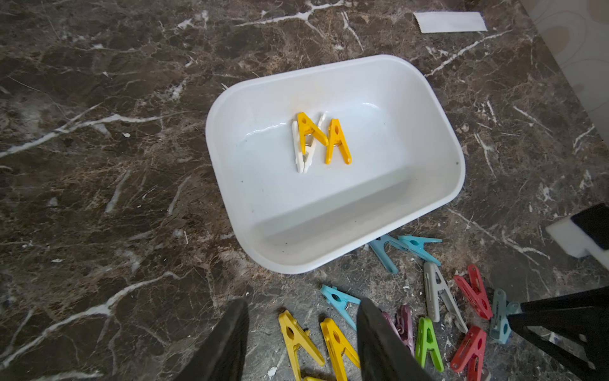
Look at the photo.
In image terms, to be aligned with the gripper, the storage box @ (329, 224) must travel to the left.
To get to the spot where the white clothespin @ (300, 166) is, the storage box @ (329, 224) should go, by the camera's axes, 3.2 centimetres to the left, 6.1 centimetres up and 0.1 centimetres forward.
